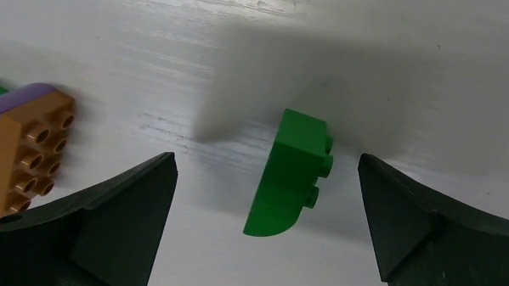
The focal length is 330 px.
Would the NumPy slice img[:, img.shape[1] // 2:] include the orange-brown block at [35, 129]?

no

If the picture stays fixed, which way must the frame move to put the orange-brown block at [35, 129] in the centre, left or right?

left

